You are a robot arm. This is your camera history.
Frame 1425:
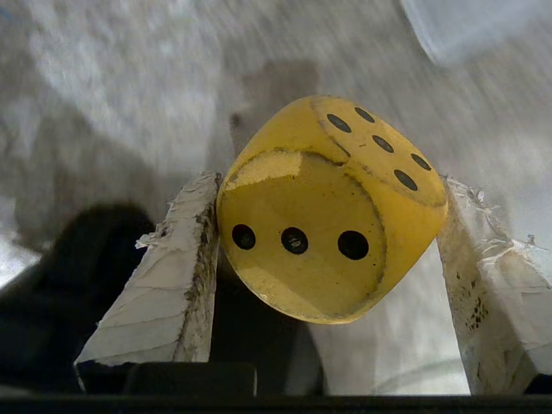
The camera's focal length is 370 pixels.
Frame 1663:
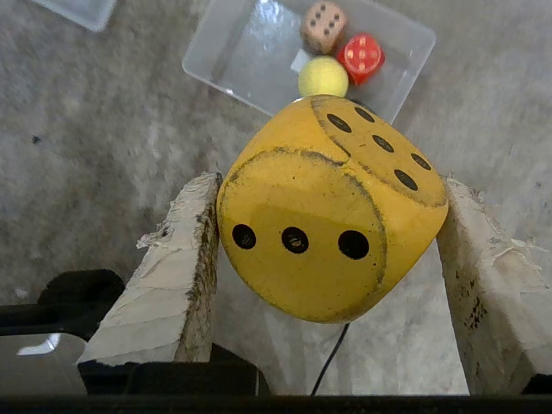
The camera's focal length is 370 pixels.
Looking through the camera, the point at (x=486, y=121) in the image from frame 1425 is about 31 cm away.
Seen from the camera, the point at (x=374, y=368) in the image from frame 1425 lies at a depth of 61 cm.
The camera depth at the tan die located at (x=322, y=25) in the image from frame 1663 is 46 cm.
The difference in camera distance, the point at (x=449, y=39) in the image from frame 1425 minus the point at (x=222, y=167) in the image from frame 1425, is -14 cm.
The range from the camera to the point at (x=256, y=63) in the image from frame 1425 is 33 cm.
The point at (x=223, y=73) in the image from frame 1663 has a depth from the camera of 53 cm.
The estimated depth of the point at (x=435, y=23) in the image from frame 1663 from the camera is 49 cm.
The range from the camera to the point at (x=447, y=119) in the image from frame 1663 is 50 cm.
